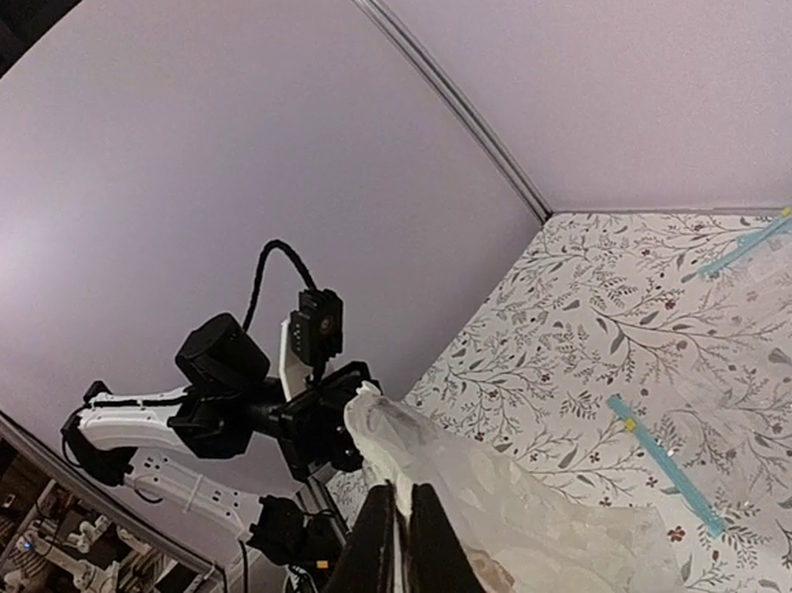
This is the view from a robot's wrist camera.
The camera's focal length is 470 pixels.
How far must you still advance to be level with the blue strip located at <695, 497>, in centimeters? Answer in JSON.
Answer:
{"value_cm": 15.2}
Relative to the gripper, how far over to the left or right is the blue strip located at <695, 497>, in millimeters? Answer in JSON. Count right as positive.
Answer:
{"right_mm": 289}
